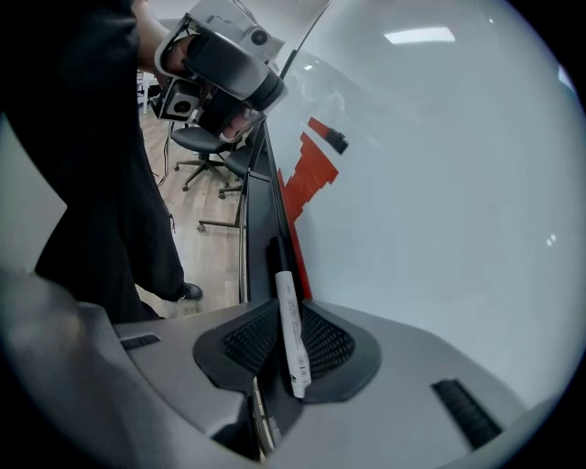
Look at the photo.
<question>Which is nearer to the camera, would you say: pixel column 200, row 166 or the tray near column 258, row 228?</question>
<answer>The tray near column 258, row 228.</answer>
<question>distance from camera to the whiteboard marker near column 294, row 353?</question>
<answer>94 millimeters.</answer>
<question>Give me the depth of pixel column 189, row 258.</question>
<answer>805 millimeters.</answer>
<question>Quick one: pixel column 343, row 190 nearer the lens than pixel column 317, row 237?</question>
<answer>Yep.</answer>
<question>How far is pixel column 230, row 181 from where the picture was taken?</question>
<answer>1340 millimeters.</answer>
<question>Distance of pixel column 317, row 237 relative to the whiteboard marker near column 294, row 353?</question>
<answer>101 millimeters.</answer>
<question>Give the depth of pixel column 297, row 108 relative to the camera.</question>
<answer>195 millimeters.</answer>
